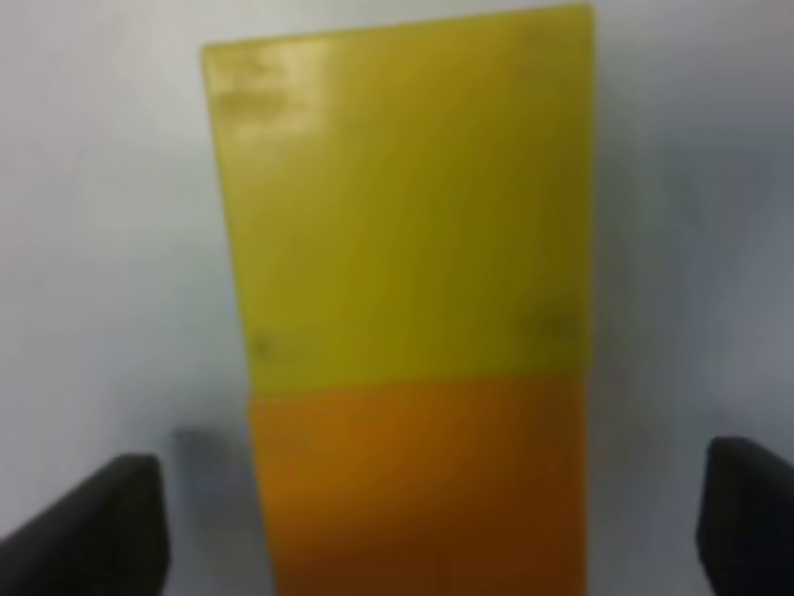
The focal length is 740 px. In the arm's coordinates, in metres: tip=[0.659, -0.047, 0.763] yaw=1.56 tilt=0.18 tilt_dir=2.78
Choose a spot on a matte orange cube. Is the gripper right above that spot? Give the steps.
Matte orange cube: at (417, 486)
Spot straight below the gripper: (423, 494)
Gap right in the image ≈ -0.002 m
Gap up in the image ≈ 0.009 m
Image right, in the arm's axes = (cos(yaw), sin(yaw)) = (cos(1.56), sin(1.56)) = (0.011, 1.000)
Image up, in the arm's axes = (-sin(yaw), cos(yaw)) = (-1.000, 0.011)
Move = gap right × image right + gap up × image up = -0.002 × (0.011, 1.000) + 0.009 × (-1.000, 0.011) = (-0.009, -0.002) m
Goal = tip + move = (0.659, -0.047) + (-0.009, -0.002) = (0.650, -0.049) m
Length of the move = √((-0.009)² + (-0.002)²) = 0.009 m
Lined up (within 0.02 m)? 0.009 < 0.02, so yes
